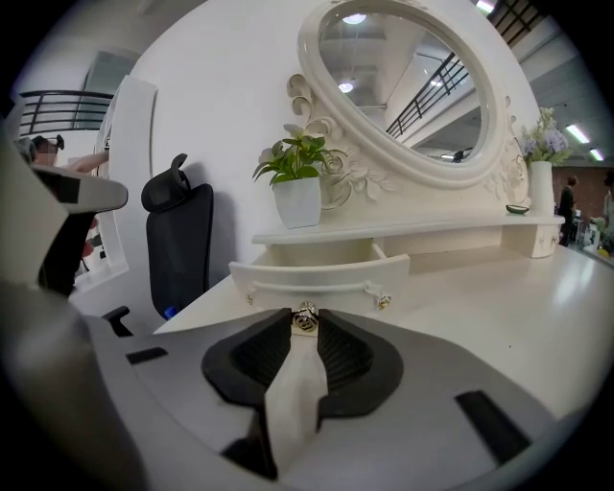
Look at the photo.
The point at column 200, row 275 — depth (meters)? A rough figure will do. Around 0.36 m.
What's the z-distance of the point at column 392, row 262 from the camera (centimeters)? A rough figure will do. Around 11 cm.
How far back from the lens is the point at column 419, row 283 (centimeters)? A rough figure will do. Around 19 cm.
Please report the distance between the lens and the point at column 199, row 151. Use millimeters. Around 419 mm.
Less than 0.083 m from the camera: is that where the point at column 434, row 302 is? No.
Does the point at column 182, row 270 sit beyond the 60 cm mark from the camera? No.
